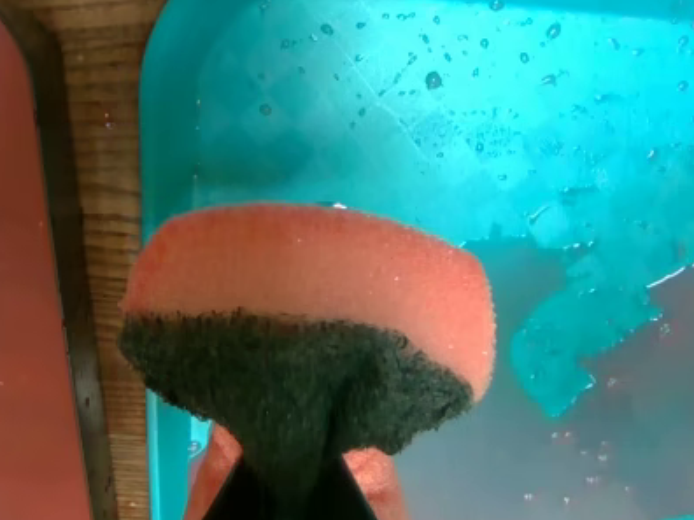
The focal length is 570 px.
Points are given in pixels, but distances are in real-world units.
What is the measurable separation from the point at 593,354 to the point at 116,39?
0.660ft

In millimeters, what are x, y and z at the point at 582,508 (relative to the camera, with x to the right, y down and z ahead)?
(102, 109, 257)

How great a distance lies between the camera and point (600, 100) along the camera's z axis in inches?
7.36

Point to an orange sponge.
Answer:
[311,288]

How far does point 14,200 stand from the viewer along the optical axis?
0.587ft

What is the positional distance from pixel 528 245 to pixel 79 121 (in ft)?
0.512

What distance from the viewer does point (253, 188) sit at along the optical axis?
18.7cm

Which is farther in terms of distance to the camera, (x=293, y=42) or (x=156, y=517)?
(x=156, y=517)

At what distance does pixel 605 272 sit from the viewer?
0.212 m

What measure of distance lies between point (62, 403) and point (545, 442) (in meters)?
0.196

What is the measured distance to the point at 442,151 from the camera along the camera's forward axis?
0.188 metres

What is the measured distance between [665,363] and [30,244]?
239mm

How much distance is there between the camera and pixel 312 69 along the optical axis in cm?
17.4

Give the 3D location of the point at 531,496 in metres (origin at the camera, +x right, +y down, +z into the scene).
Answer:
(0.079, 0.102, 0.252)

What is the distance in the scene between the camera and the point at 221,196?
0.187m

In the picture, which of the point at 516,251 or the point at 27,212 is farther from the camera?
the point at 516,251

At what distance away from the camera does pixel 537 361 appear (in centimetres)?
22.4

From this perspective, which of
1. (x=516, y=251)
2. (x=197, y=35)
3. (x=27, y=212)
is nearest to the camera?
(x=197, y=35)
